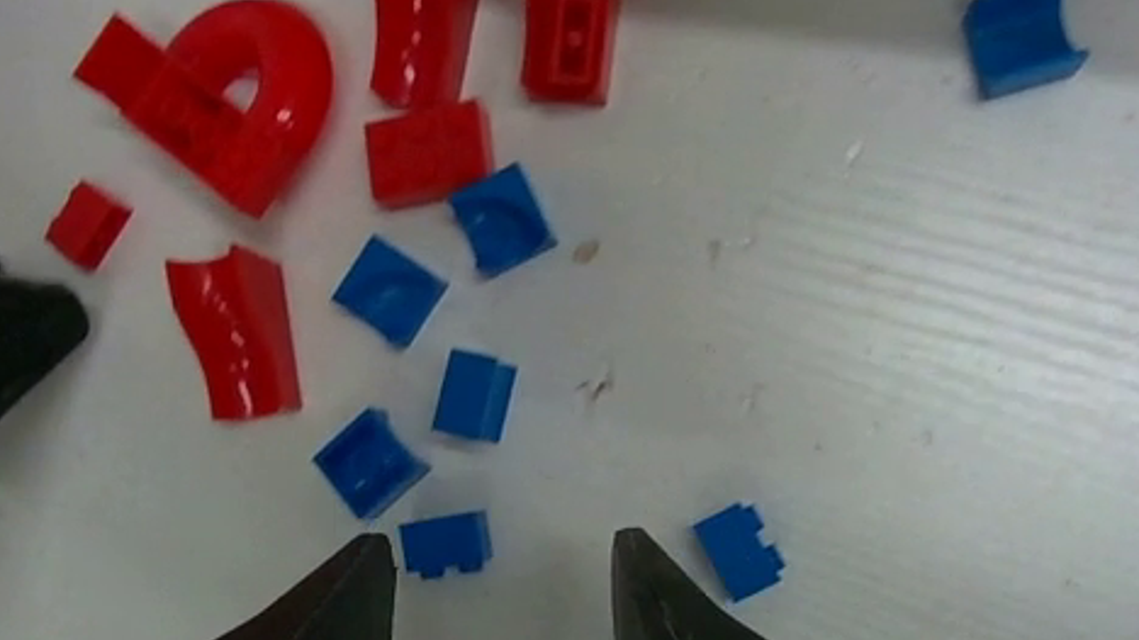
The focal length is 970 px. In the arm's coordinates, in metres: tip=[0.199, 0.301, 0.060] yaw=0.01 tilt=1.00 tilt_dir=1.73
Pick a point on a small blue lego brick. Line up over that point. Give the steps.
Small blue lego brick: pixel (1020, 49)
Where the gripper would land: (553, 549)
Offset right in the picture ~ 0.087 m
Offset up in the picture ~ 0.086 m
Picture right, in the arm's axes = (cos(yaw), sin(yaw)) = (cos(0.01), sin(0.01)) = (1.000, 0.010)
Picture up, in the arm's axes = (-sin(yaw), cos(yaw)) = (-0.010, 1.000)
Move = offset right * picture right + offset up * picture up = 0.087 * (1.000, 0.010) + 0.086 * (-0.010, 1.000) = (0.086, 0.087) m
Goal = tip + move = (0.199, 0.301) + (0.086, 0.087) = (0.285, 0.388) m
Length of the move = sqrt(0.086**2 + 0.087**2) = 0.122 m
Lined up to begin with (within 0.02 m)? 0.122 >= 0.02, so no
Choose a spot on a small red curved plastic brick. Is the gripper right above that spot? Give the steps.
Small red curved plastic brick: pixel (229, 300)
Where the gripper would land: (553, 549)
Offset right in the picture ~ -0.061 m
Offset up in the picture ~ 0.050 m
Picture right, in the arm's axes = (cos(yaw), sin(yaw)) = (cos(0.01), sin(0.01)) = (1.000, 0.010)
Picture up, in the arm's axes = (-sin(yaw), cos(yaw)) = (-0.010, 1.000)
Move = offset right * picture right + offset up * picture up = -0.061 * (1.000, 0.010) + 0.050 * (-0.010, 1.000) = (-0.061, 0.049) m
Goal = tip + move = (0.199, 0.301) + (-0.061, 0.049) = (0.138, 0.350) m
Length of the move = sqrt((-0.061)**2 + 0.049**2) = 0.078 m
Lined up (within 0.02 m)? 0.078 >= 0.02, so no
